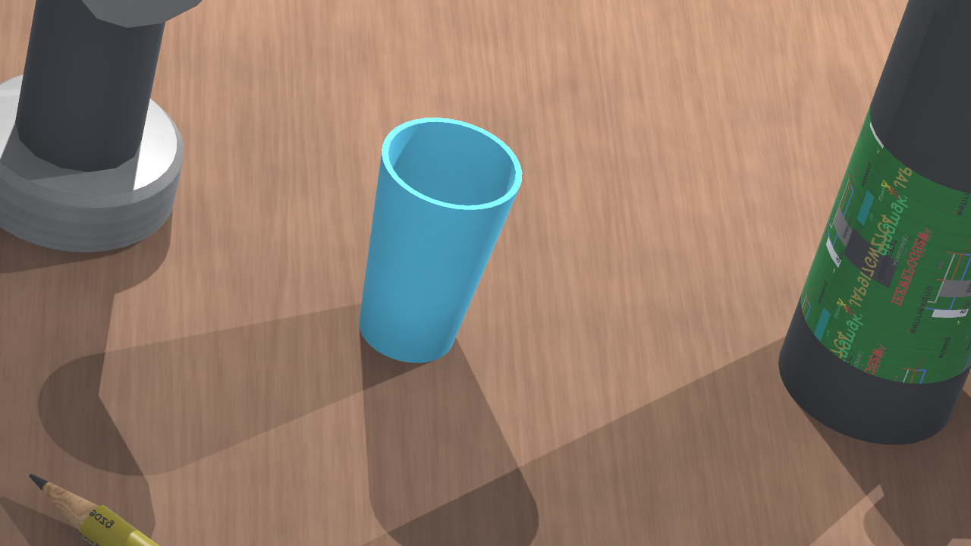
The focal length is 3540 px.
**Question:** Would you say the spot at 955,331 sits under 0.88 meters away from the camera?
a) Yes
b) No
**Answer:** b)

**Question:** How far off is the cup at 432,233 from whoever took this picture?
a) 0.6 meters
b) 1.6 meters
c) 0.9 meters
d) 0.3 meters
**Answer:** b)

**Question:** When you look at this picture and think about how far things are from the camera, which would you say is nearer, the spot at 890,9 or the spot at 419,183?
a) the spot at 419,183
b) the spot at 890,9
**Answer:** a)

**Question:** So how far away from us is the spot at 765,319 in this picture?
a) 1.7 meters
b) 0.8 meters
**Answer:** a)

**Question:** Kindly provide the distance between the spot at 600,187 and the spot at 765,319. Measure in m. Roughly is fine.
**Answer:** 0.1 meters

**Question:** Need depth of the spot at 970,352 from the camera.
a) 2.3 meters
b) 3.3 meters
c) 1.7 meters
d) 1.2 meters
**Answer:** c)

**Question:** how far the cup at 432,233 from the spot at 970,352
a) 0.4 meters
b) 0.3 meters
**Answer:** b)

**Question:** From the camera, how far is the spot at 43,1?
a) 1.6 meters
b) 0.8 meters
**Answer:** a)

